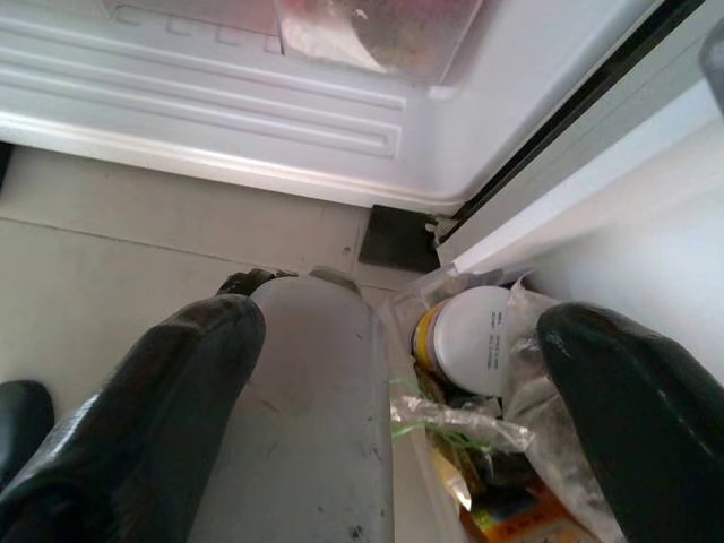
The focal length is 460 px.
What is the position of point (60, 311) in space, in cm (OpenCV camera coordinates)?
(-34.2, 4.7, 51.4)

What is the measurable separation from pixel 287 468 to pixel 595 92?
0.24 m

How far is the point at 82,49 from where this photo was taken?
46.7cm

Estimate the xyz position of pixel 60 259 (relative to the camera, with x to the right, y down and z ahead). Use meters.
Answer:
(-0.349, -0.013, 0.523)

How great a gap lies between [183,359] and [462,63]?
0.45 meters

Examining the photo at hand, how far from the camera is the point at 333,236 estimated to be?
1.782ft

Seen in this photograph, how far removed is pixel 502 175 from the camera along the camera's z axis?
0.35 m

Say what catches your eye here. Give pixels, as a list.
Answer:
- white-lidded jar (481,341)

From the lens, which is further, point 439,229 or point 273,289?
point 439,229

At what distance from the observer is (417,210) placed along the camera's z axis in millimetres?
502

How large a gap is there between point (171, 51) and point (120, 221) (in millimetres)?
200

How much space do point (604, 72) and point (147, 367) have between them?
0.25 metres

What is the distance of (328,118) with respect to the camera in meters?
0.48

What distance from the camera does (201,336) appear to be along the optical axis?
0.07 m

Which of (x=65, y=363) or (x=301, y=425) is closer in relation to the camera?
(x=301, y=425)

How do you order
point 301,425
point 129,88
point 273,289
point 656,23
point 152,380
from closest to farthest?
1. point 152,380
2. point 301,425
3. point 273,289
4. point 656,23
5. point 129,88

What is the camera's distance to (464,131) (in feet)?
1.45

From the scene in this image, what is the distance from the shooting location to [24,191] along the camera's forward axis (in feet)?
1.74
